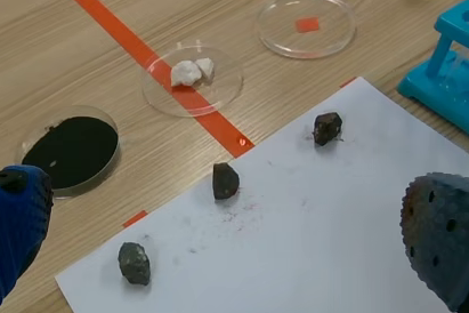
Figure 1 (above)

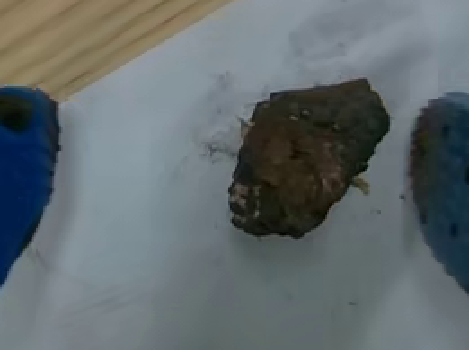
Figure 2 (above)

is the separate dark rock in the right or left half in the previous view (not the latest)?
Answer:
left
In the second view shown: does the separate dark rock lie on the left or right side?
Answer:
right
